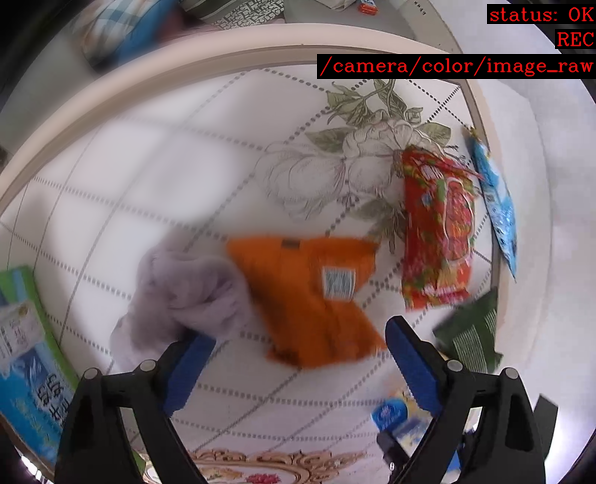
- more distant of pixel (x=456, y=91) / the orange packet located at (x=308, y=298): pixel (x=456, y=91)
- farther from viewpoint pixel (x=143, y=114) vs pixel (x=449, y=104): pixel (x=449, y=104)
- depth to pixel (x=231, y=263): 10.5 centimeters
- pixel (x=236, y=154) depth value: 11.9 centimeters
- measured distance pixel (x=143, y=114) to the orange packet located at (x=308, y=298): 15.1 centimeters
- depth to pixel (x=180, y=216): 11.8 centimeters
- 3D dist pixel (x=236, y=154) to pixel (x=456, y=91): 22.2 centimeters
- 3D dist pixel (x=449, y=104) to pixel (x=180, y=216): 23.9 centimeters
